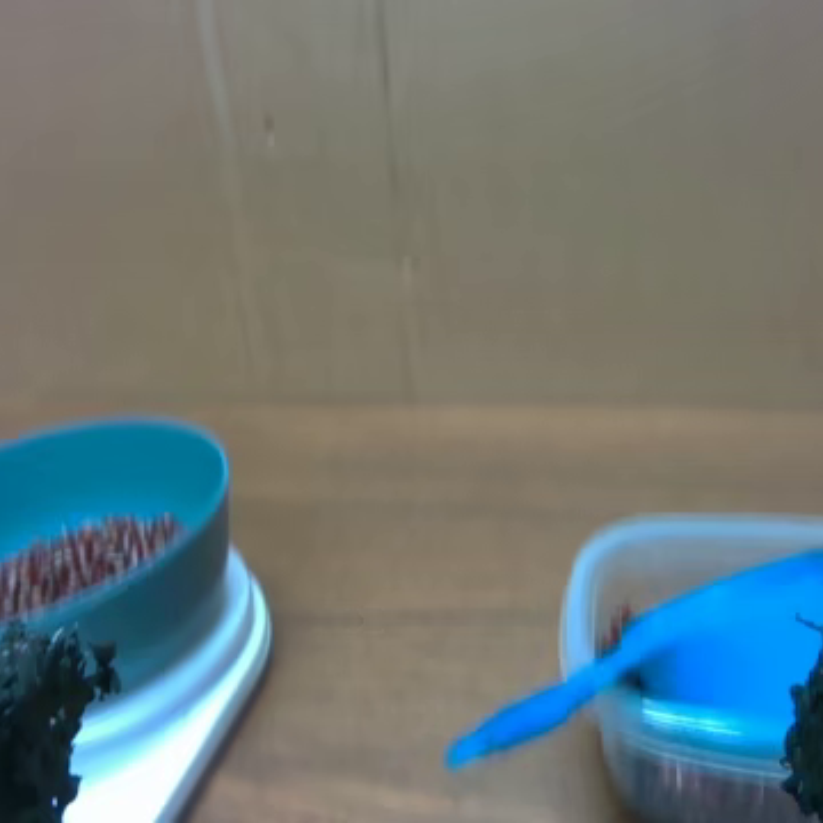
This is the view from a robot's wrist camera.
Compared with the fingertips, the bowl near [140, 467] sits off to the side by 0.167 m left.
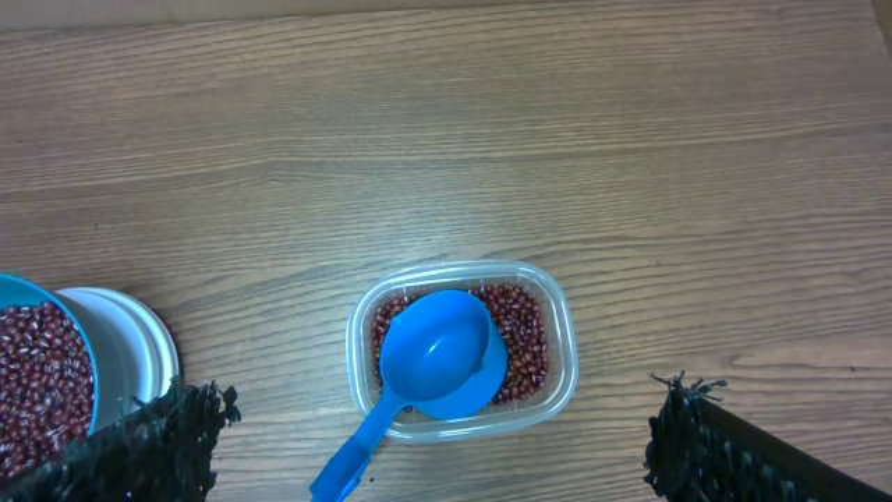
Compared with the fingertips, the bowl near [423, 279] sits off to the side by 0.015 m left.
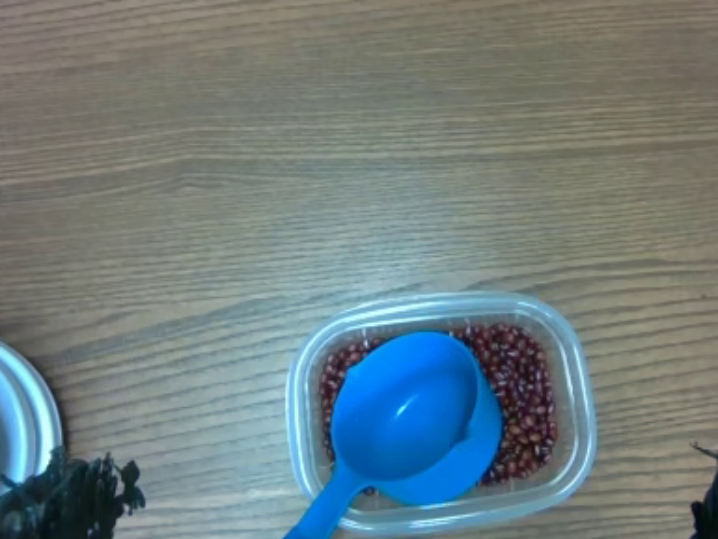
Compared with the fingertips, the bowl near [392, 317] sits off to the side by 0.013 m left.
